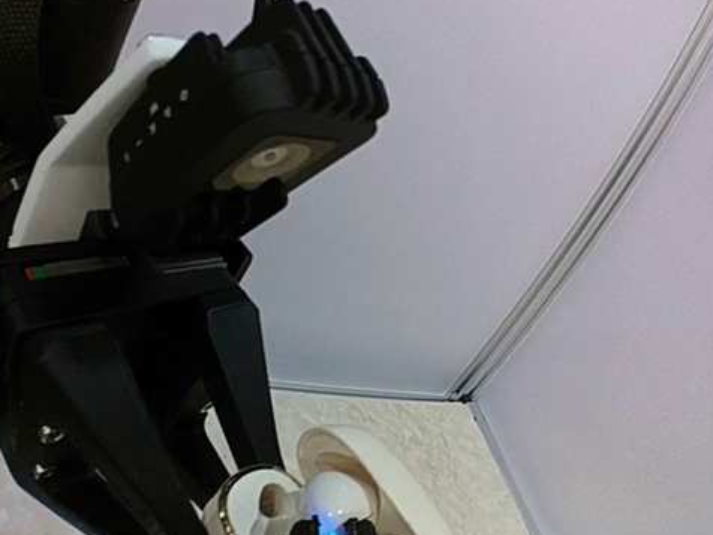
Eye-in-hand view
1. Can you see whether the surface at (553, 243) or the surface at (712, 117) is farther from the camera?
The surface at (553, 243).
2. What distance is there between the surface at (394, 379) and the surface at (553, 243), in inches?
12.7 inches.
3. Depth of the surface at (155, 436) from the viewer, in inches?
4.0 inches.
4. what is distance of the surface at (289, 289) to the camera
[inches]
24.5 inches.
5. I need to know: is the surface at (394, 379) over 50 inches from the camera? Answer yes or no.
No.
